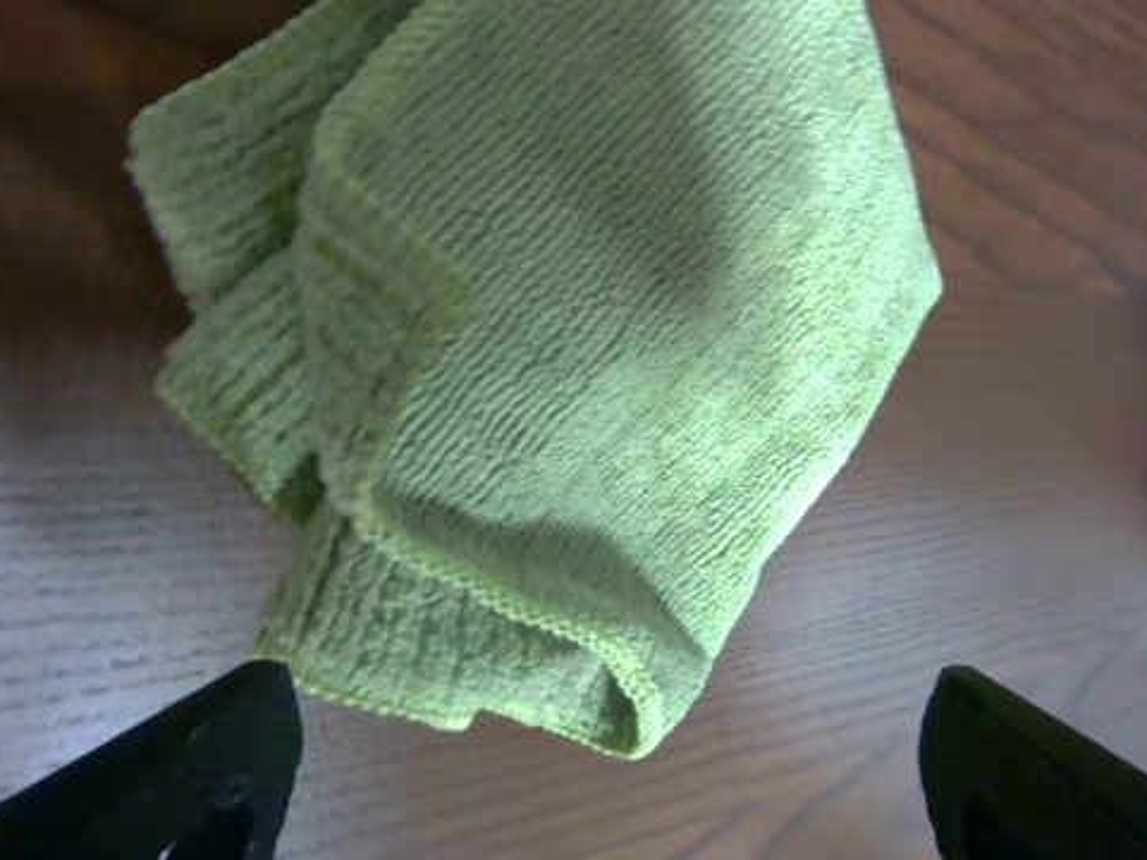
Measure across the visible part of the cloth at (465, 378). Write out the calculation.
Actual size ≈ 13.5 cm
Opposite edges: (161, 378), (890, 378)
Size in pixels = 890 - 161 = 729 px
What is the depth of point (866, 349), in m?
0.158
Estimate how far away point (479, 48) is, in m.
0.106
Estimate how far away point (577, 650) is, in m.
0.140
